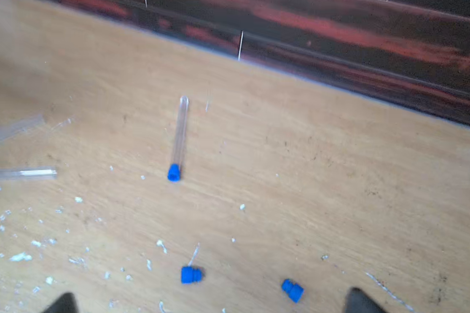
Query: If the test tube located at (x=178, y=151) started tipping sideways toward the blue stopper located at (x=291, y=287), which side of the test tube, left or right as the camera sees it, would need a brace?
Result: right
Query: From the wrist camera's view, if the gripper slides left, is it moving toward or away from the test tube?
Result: toward
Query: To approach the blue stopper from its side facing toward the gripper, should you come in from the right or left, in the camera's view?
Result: left
